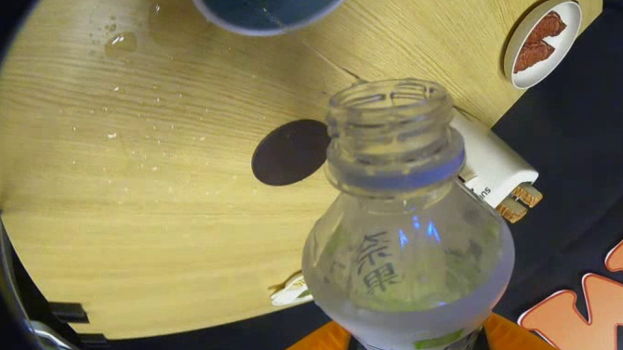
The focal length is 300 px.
**Question:** At what distance from the camera does the white box @ [496, 168] appear?
A: 0.343 m B: 0.606 m
**Answer:** A

**Question:** Checking: how far is the small white dish @ [542, 43] from my camera right now?
A: 0.035 m B: 0.159 m C: 0.074 m D: 0.340 m
**Answer:** D

**Question:** whether pixel [196, 128] is farther from the viewer than the round dark coaster @ [289, 152]
A: No B: Yes
**Answer:** A

**Question:** If I'm looking through this camera, how far away is pixel [344, 226]?
A: 0.080 m B: 0.055 m
**Answer:** A

**Question:** Is distance camera to pixel [593, 97] smaller than 0.2 m?
A: No B: Yes
**Answer:** A

